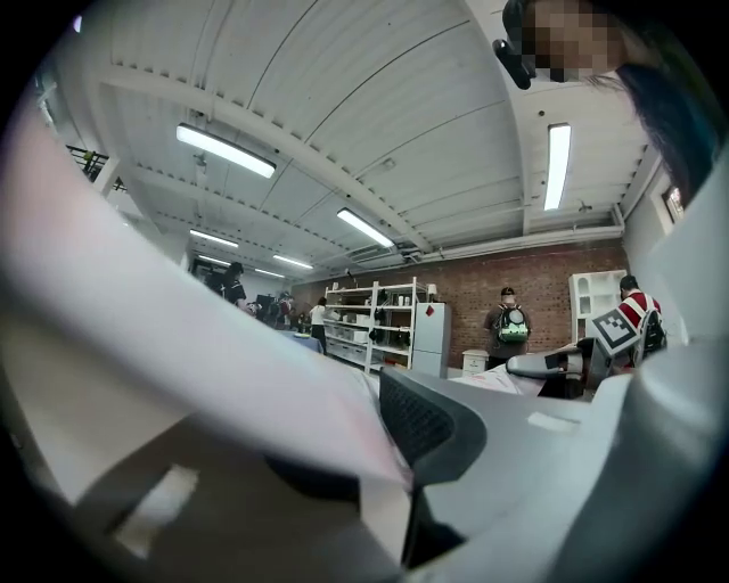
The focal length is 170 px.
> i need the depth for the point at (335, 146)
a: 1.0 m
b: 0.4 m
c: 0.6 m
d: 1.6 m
d
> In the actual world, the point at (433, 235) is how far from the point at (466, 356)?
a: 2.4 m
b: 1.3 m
a
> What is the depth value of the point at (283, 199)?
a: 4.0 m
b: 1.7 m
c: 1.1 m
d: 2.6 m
d
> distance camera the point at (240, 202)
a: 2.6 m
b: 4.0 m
a
